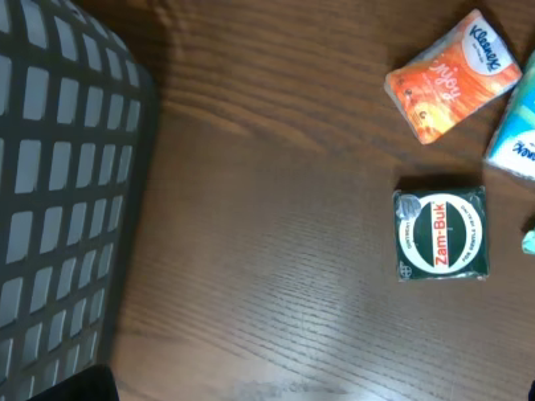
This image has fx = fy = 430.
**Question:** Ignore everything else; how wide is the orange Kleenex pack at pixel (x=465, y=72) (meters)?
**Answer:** 0.050 m

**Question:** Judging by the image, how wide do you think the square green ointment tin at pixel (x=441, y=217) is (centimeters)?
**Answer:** 6.0 cm

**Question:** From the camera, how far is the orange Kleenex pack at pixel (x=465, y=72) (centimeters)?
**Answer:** 26.8 cm

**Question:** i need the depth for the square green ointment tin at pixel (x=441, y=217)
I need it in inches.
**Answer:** 11.5 in

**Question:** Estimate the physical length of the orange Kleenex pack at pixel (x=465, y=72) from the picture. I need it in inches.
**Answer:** 2.9 in

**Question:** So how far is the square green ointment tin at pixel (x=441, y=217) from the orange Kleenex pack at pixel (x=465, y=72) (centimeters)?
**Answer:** 9.4 cm

